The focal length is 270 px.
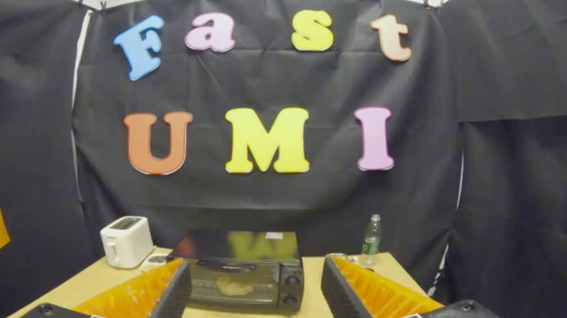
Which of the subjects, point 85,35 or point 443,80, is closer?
point 85,35

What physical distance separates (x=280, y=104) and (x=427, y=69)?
804mm

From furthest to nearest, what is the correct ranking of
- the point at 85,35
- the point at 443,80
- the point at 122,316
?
the point at 443,80 → the point at 85,35 → the point at 122,316

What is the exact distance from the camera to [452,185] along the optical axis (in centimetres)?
111.5

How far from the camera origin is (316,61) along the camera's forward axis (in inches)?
44.44

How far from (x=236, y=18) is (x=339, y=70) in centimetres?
56.9

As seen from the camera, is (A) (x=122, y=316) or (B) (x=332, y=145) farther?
(B) (x=332, y=145)

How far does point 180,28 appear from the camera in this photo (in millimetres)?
1066

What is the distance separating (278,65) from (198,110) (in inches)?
16.63

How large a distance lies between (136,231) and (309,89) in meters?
0.959

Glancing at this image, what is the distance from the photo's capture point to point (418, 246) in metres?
1.121

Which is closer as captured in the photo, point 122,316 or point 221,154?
point 122,316

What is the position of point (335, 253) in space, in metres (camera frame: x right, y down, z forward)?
(0.242, 0.478, 1.109)

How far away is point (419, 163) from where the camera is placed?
3.705 ft

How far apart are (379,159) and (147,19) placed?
4.348ft

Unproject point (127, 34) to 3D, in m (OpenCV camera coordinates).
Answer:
(-0.703, -0.673, 0.946)

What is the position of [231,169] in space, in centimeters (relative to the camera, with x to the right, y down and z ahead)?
(-21.9, 5.2, 110.8)

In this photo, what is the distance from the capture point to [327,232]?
1116 mm

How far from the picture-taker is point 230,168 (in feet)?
3.632

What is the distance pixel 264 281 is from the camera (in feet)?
1.932

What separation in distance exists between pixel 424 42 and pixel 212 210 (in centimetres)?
143.3

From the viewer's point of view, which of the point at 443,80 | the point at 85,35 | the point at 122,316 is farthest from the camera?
the point at 443,80

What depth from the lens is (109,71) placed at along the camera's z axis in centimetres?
93.6
